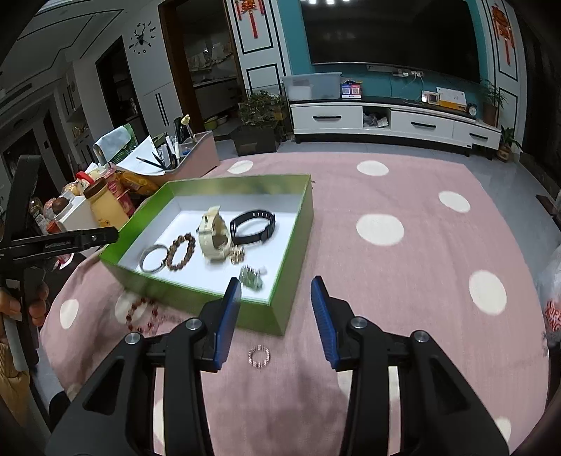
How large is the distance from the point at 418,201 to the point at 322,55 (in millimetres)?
1855

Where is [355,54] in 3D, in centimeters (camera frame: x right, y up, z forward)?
(68.4, 151.2, 134.0)

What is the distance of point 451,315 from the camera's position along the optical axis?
0.170 m

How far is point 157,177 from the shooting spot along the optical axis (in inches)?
18.74

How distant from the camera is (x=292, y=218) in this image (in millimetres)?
345

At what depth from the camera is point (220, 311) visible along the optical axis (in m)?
0.090

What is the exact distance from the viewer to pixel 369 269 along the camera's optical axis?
9.77 inches

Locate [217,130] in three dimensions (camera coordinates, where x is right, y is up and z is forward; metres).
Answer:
(-0.926, 1.495, 2.995)

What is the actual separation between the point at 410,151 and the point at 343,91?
0.753 m

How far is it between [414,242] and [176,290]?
1.006 feet

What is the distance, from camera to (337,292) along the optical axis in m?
0.234

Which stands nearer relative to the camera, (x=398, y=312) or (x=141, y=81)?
(x=398, y=312)

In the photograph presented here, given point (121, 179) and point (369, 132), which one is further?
point (369, 132)

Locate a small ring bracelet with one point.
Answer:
(258, 356)

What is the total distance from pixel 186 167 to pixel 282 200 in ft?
0.983

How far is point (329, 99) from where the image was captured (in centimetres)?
151.5

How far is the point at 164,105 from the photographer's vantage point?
2216 millimetres

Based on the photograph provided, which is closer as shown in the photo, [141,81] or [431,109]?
[431,109]
